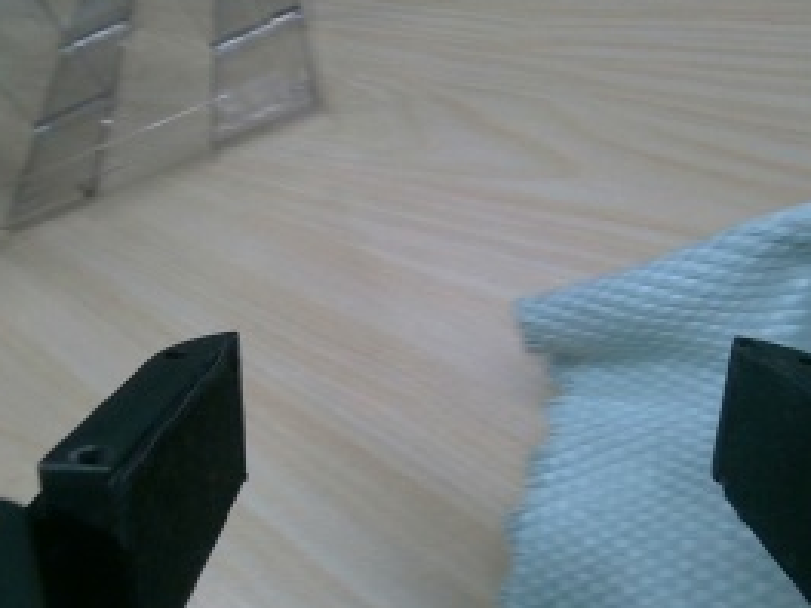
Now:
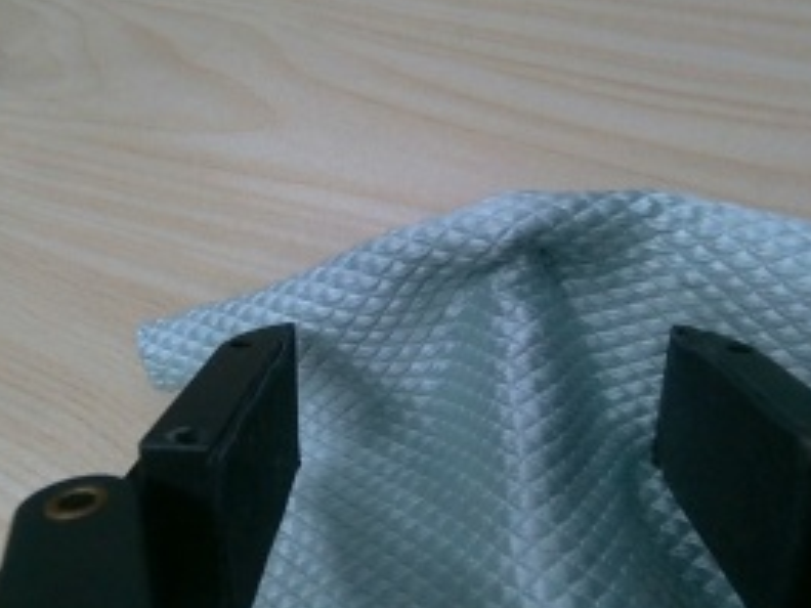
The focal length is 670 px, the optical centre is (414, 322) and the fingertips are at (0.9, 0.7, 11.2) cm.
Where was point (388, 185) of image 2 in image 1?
[678, 221]
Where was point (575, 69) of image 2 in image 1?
out of view
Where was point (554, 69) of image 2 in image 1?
out of view
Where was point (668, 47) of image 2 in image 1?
out of view
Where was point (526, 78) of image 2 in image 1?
[798, 143]
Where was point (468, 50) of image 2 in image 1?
[742, 121]
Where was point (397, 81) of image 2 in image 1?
[679, 144]
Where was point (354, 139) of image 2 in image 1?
[645, 186]
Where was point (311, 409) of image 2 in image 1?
[661, 370]
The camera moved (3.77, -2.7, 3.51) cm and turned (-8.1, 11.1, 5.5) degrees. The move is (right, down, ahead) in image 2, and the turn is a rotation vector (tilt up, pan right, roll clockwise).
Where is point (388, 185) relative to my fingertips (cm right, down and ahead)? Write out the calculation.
In image 1: (678, 221)
Lens distortion: small
With the camera's turn undone = (678, 221) rotated by (8.1, -11.1, -5.5) degrees = (528, 111)
Shift in x = 528 - 388 = 140 px
Pixels from centre = 528 - 414 = 114 px
Depth = (focal length * move right - pixels from centre * move ahead) / shift = (670 * 3.77 - 114 * 3.51) / 140 = (2525.9 - 400.14) / 140 = 2125.76 / 140 = 15.2 cm
Right of the camera = (x - centre x) * depth / focal length = (388 - 414) * 15.2 / 670 = -0.6 cm
Down from the camera = (y - centre y) * depth / focal length = (185 - 322) * 15.2 / 670 = -3.1 cm
From the fingertips = (right, down, depth) - fingertips = (-0.6, -3.1, 15.2) - (0.9, 0.7, 11.2) = (-1.5, -3.8, 4.0) cm
Between the fingers? no
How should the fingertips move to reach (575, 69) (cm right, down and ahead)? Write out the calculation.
In image 1: out of view, so can't triangulate
Depth by eye ~ 15.1 cm
Right of the camera = (x - centre x) * depth / focal length = (575 - 414) * 15.1 / 670 = 3.6 cm
Down from the camera = (y - centre y) * depth / focal length = (69 - 322) * 15.1 / 670 = -5.7 cm
From the fingertips = (right, down, depth) - fingertips = (3.6, -5.7, 15.1) - (0.9, 0.7, 11.2) = (2.7, -6.4, 3.9) cm
Between the fingers? no
